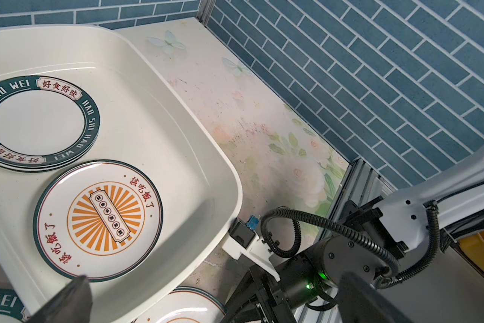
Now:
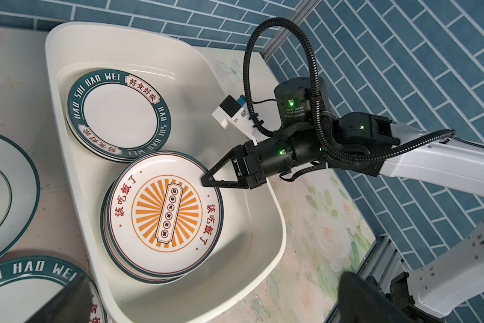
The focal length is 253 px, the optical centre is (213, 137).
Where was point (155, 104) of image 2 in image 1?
[77, 100]
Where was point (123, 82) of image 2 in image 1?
[35, 86]
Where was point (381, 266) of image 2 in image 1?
[358, 188]
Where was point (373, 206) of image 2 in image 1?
[341, 134]
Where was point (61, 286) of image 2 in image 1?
[3, 314]
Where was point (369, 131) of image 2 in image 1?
moved
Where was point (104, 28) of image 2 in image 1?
out of view
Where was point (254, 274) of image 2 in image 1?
[214, 236]
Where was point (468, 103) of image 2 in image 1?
[400, 2]
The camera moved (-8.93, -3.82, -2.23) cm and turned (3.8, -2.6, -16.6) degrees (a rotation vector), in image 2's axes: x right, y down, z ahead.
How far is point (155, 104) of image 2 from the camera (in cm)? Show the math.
Same point in image 1: (77, 100)
Lens distortion: small
Corrected for the turn = (77, 100) rotated by (-3.8, 2.6, 16.6) degrees = (106, 83)
Disparity in x = 106 − 155 = -49 px
Pixels from centre = 106 − 213 = -107 px
Depth = (focal length × move right − pixels from centre × move ahead) ÷ disparity = (253 × (-8.93) − (-107) × (-2.23)) ÷ (-49) = (-2259.29 − 238.61) ÷ (-49) = -2497.9 ÷ (-49) = 51.0 cm
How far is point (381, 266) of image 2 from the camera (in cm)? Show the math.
Same point in image 1: (358, 188)
Lens distortion: small, but non-square pixels can throw off triangulation
Estimated depth ≈ 70.9 cm
